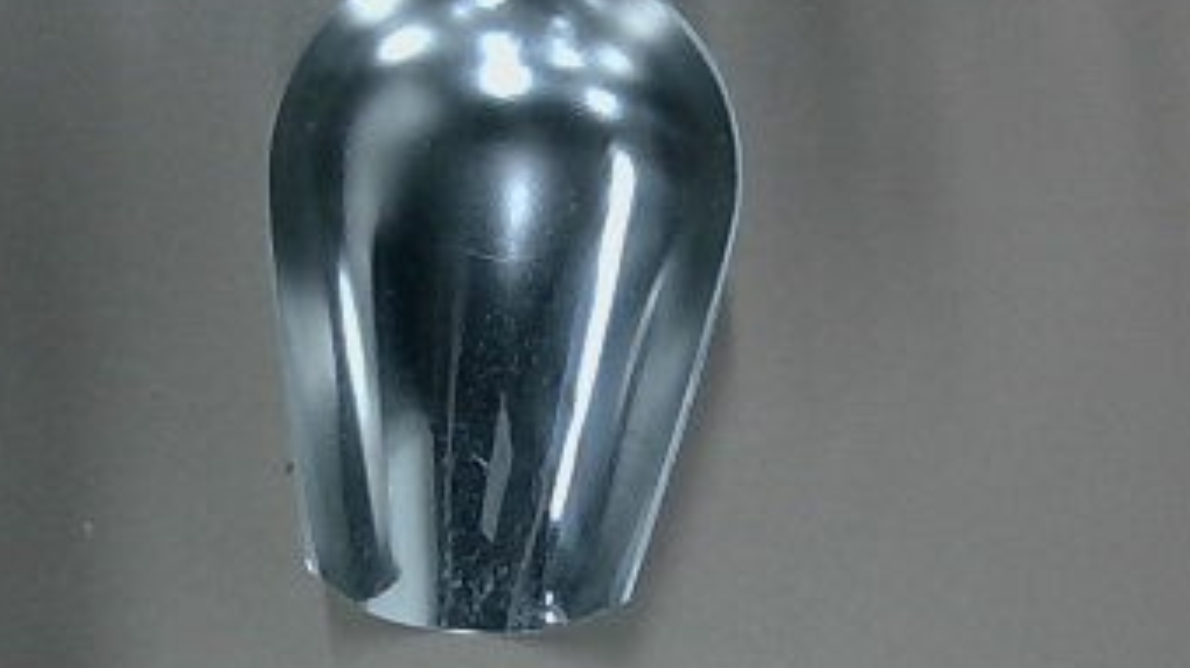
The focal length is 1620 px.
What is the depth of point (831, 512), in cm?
37.3
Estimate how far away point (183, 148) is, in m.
0.360
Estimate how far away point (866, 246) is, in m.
0.375
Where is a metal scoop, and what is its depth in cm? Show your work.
Pixel: (502, 141)
Endpoints: (278, 125), (733, 125)
Size in the image = 733 - 278 = 455 px
Actual size ≈ 9.2 cm
Depth = focal length × actual size / size in the image = 1620 × 9.2 / 455 = 32.8 cm
